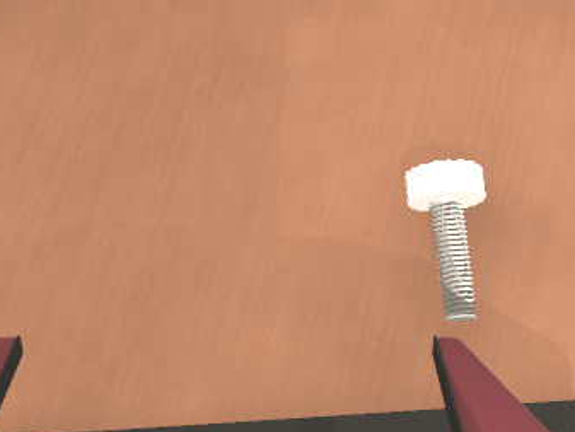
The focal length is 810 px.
Q1. Give me the range from the camera to the bolt seen at (447, 202). In metres, please.
A1. 0.199 metres

Q2. From the camera's point of view, which is nearer: the spot at (86, 186) or the spot at (517, 205)?
A2. the spot at (517, 205)

Q3. How far into the scene is the spot at (256, 163), counting from the camera? In metres, please.
A3. 0.229 metres

Q4. Say the depth of the spot at (412, 326). In metres, please.
A4. 0.207 metres

Q5. What distance is the spot at (226, 385) from the camera at? In metres, please.
A5. 0.217 metres

